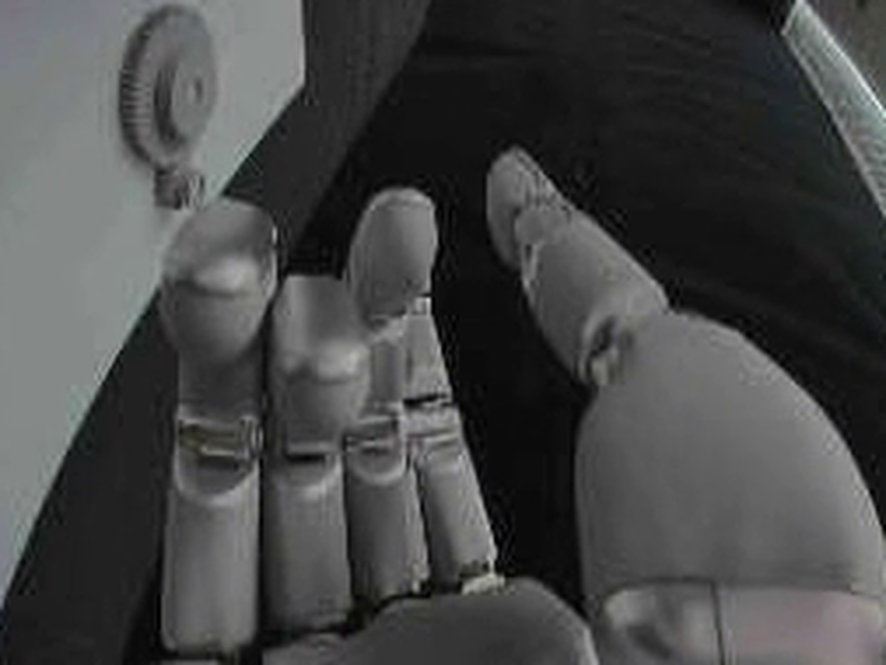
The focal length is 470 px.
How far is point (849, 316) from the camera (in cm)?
111.8
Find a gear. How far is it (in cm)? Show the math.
Position in the image: (166, 85)
Edges: (168, 12), (168, 169)
Size in the image = 169 - 12 = 157 px
Real size ≈ 6.0 cm
Distance from the camera = focal length × real size / size in the image = 470 × 6.0 / 157 = 18.0 cm
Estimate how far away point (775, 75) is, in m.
1.961
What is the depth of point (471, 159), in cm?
106.2
